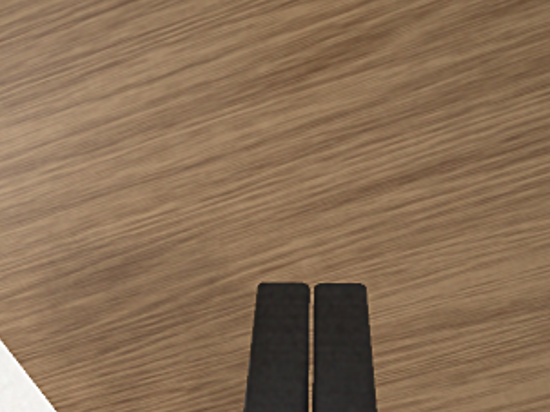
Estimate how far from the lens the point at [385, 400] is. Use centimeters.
28.7 centimeters
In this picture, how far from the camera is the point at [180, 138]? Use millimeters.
228 millimeters
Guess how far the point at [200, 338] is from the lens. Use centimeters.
27.3 centimeters
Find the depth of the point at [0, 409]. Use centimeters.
29.9 centimeters
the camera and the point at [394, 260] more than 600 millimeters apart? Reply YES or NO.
NO
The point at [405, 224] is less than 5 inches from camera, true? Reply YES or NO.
NO
